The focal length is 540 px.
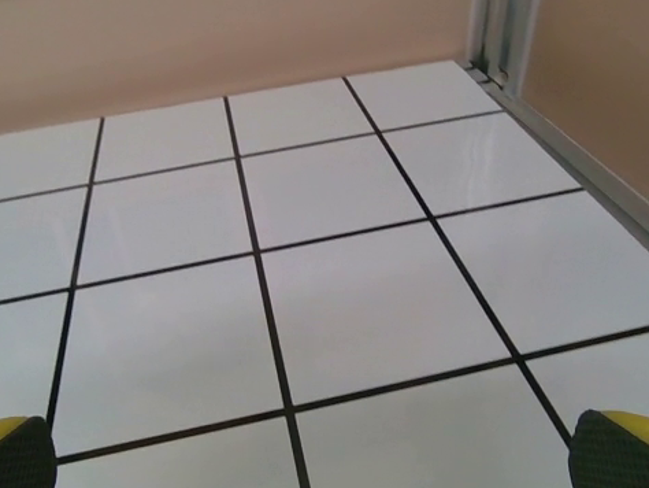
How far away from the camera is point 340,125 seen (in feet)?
1.308

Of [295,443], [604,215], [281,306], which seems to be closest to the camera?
[295,443]

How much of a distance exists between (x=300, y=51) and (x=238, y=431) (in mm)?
346

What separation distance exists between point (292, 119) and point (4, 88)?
23.4 centimetres

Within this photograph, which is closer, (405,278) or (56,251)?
(405,278)

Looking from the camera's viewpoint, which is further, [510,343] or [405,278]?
[405,278]

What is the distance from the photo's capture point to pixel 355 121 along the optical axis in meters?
0.401

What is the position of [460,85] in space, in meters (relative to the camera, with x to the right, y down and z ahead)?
(0.108, -0.126, 0.435)

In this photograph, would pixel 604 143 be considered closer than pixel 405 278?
No

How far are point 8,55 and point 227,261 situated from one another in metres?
0.270

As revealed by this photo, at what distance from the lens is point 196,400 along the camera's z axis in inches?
8.97

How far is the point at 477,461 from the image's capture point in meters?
0.203

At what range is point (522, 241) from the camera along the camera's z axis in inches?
11.54

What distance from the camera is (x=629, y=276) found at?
0.886 feet

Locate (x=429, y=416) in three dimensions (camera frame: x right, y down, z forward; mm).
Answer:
(42, 69, 218)

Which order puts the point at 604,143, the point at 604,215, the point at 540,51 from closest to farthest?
the point at 604,215
the point at 604,143
the point at 540,51

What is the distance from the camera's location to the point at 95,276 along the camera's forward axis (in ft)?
0.950

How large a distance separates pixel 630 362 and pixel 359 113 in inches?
9.97

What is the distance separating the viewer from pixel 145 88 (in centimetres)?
44.9

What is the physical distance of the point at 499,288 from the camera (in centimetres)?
26.9

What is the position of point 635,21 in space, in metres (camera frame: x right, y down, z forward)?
(0.202, -0.145, 0.358)

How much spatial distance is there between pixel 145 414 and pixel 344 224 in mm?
149

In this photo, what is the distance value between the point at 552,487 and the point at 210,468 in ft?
0.412
